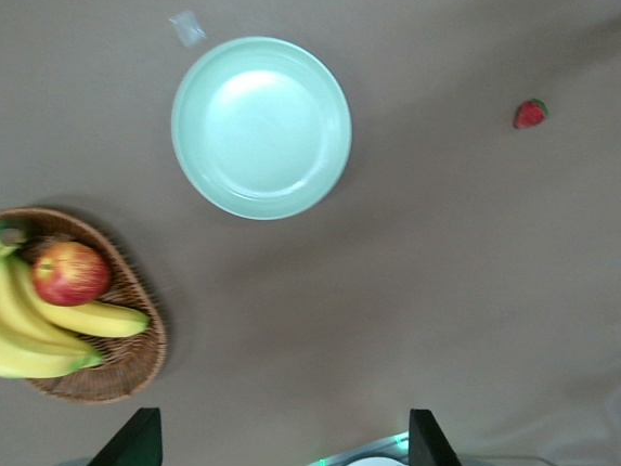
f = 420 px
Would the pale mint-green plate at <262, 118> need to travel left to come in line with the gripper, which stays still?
no
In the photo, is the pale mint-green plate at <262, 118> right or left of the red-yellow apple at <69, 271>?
right
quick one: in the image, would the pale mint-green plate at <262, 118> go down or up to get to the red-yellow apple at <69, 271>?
down
